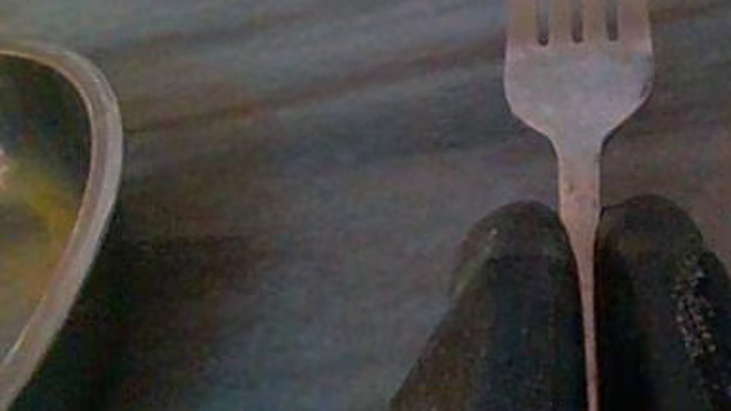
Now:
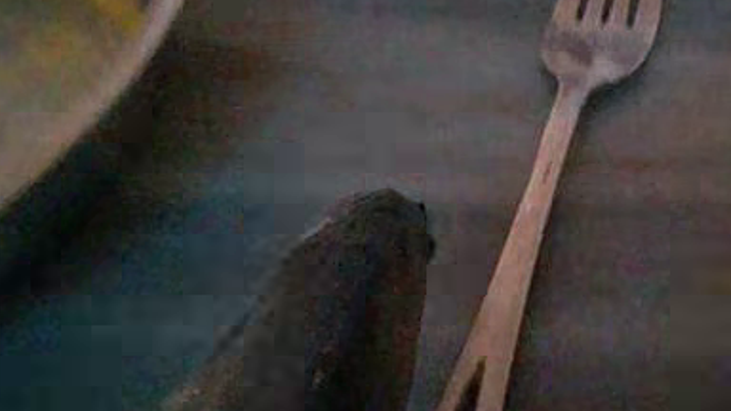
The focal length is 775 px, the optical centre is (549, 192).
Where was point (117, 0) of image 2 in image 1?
[57, 211]
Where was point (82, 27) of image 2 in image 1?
[27, 253]
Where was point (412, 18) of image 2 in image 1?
[398, 159]
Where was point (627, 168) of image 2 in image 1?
hidden
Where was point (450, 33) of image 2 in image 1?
[445, 168]
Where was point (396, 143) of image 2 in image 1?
[406, 323]
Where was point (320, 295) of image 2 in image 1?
on the gripper
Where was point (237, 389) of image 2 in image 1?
on the gripper
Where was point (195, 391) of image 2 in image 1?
on the gripper
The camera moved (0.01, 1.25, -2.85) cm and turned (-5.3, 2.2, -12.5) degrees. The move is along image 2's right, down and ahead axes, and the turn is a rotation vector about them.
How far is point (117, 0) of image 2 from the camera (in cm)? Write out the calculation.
Match in image 1: (57, 211)
Lens distortion: small
With the camera's turn undone = (57, 211) rotated by (5.3, -2.2, 12.5) degrees = (26, 25)
Disparity in x = 26 − 117 = -91 px
Pixels from centre = 26 − 549 = -523 px
Depth = (focal length × move right − pixels from centre × move ahead) ÷ disparity = (775 × 0.01 − (-523) × (-2.85)) ÷ (-91) = (7.75 − 1490.55) ÷ (-91) = -1482.8 ÷ (-91) = 16.3 cm
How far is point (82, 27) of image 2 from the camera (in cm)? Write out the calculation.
Match in image 1: (27, 253)
Lens distortion: small
With the camera's turn undone = (27, 253) rotated by (5.3, -2.2, 12.5) degrees = (-12, 61)
Disparity in x = -12 − 82 = -94 px
Pixels from centre = -12 − 549 = -561 px
Depth = (focal length × move right − pixels from centre × move ahead) ÷ disparity = (775 × 0.01 − (-561) × (-2.85)) ÷ (-94) = (7.75 − 1598.85) ÷ (-94) = -1591.1 ÷ (-94) = 16.9 cm
